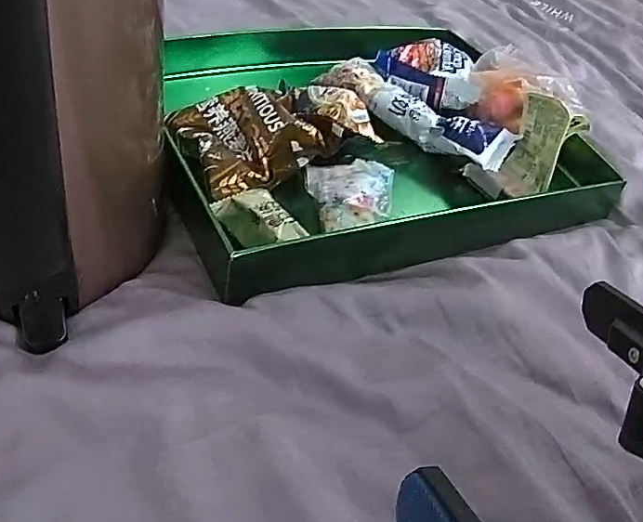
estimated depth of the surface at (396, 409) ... 0.196 metres
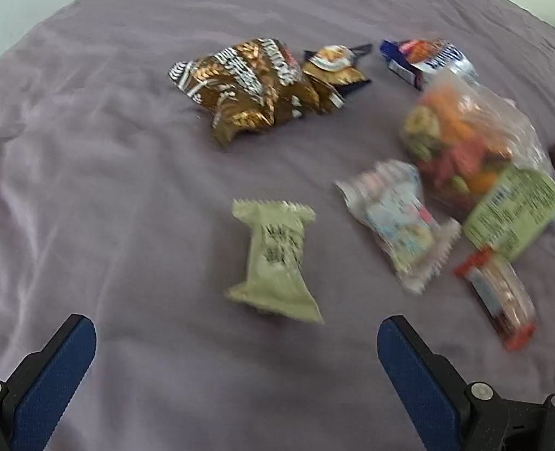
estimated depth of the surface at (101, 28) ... 0.269 metres
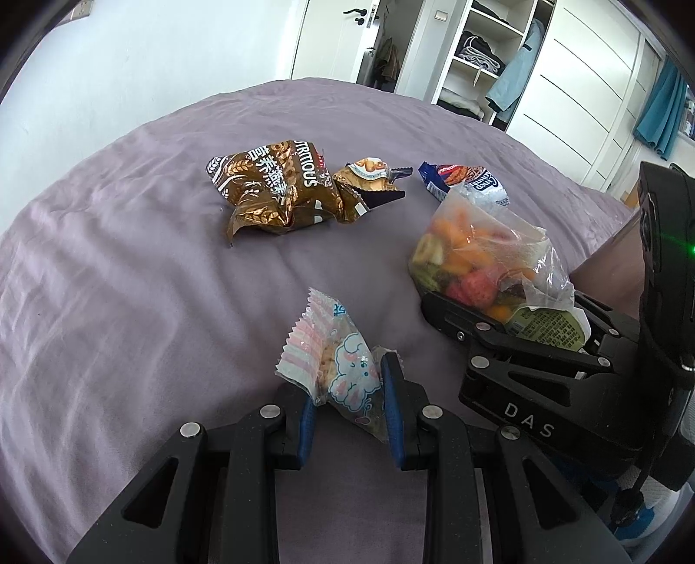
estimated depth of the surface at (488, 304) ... 0.122 metres
